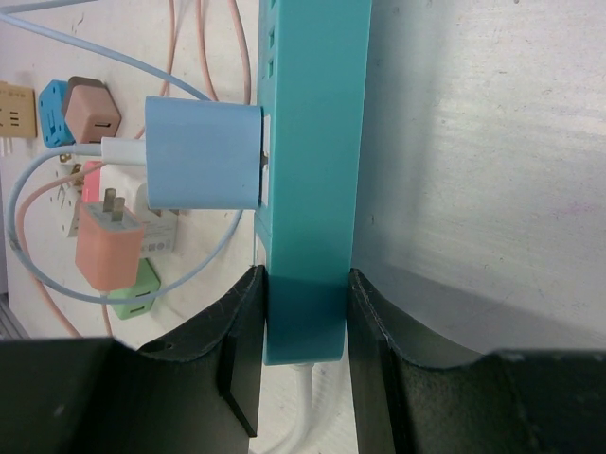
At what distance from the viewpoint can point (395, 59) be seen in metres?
0.150

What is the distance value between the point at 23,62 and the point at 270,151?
0.488 m

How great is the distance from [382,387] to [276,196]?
0.074 metres

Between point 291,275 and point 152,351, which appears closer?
point 152,351

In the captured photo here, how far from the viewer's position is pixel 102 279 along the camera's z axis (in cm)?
22.5

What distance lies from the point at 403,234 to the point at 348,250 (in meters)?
0.033

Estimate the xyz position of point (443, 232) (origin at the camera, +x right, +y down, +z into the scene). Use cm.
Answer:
(5.2, 0.0, 14.5)

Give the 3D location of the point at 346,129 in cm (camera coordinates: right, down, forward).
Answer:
(1.2, -3.5, 12.6)

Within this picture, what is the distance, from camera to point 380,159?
0.159m

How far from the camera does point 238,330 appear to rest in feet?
0.278

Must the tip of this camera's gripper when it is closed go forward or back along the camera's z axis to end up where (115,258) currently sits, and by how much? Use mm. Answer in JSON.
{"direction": "forward", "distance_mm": 75}

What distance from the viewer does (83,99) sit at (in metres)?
0.287

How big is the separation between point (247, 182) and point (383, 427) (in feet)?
0.332

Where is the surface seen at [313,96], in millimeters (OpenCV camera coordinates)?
(1, -45, 122)

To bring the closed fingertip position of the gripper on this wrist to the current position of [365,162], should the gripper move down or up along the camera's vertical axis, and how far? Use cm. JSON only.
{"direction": "up", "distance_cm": 4.9}

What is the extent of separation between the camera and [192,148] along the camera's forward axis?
0.139 m

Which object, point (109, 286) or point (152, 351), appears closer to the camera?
point (152, 351)

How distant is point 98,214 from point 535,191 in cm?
22.9

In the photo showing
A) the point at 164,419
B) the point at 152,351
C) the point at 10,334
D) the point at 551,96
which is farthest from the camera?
the point at 10,334

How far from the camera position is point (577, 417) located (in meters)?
0.030

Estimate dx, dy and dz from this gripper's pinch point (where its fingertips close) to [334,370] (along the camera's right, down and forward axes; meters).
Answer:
(0.014, 0.052, 0.038)

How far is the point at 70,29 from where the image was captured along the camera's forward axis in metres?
0.344

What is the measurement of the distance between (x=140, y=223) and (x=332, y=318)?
15.5 cm

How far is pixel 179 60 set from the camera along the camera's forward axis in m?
0.242

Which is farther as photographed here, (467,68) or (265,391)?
(265,391)

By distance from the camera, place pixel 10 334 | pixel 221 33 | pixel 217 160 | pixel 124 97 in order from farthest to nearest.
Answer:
pixel 10 334 → pixel 124 97 → pixel 221 33 → pixel 217 160

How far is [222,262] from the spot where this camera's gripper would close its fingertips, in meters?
0.103
